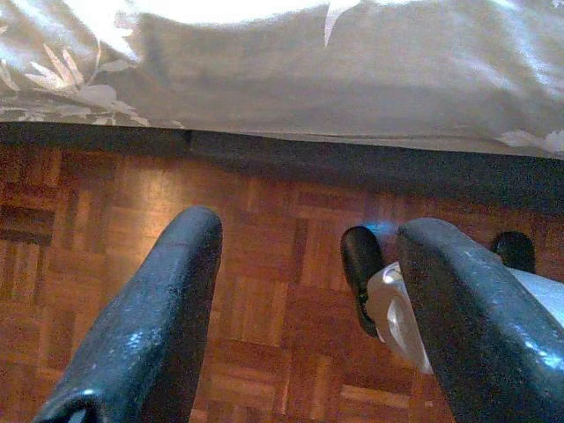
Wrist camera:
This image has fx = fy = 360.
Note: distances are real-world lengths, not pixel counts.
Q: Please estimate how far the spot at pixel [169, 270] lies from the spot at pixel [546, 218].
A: roughly 76.5 cm
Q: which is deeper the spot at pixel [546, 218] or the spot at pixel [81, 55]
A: the spot at pixel [546, 218]
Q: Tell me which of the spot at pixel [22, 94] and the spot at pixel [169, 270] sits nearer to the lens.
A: the spot at pixel [169, 270]
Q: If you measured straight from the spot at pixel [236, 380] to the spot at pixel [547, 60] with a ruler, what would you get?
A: roughly 69.9 cm
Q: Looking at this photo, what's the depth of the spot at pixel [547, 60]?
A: roughly 23.5 cm
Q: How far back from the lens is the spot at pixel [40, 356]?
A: roughly 74.8 cm
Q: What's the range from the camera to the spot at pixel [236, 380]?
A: roughly 70.7 cm
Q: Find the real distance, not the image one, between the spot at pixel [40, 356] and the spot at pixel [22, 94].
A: roughly 64.6 cm
